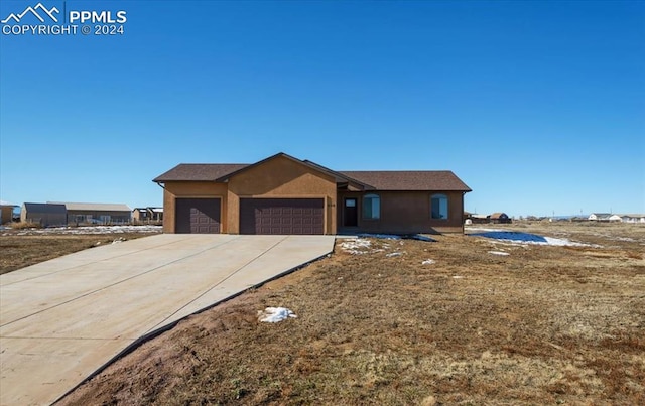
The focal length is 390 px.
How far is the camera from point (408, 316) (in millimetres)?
6535

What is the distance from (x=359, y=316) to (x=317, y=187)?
47.3 ft

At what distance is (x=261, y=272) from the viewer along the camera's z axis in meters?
10.4

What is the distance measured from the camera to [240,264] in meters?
11.7

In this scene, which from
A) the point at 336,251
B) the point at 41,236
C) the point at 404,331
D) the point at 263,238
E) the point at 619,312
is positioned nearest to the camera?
the point at 404,331

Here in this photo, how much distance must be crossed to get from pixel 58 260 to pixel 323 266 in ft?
27.6

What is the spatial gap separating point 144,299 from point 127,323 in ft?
5.06

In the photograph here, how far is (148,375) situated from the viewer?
4410 mm

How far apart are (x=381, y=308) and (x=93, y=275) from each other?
24.9ft

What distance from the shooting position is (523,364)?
4723mm

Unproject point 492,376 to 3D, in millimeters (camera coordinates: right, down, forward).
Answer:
(1911, 1951, 4391)

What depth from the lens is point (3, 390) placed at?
13.9ft

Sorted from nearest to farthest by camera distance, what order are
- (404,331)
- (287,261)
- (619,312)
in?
1. (404,331)
2. (619,312)
3. (287,261)

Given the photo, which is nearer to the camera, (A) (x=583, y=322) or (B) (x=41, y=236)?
(A) (x=583, y=322)

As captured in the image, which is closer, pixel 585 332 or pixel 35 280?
pixel 585 332

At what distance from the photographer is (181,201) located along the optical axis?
73.9 ft

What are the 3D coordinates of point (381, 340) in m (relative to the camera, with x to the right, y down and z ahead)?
(0.83, 1.92, 5.48)

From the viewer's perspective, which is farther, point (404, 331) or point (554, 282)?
point (554, 282)

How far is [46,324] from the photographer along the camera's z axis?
621 centimetres

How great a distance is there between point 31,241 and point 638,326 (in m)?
23.1

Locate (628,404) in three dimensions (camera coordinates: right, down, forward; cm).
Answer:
(298, 196, 380)

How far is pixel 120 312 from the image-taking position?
6.80 m

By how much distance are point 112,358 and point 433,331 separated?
173 inches
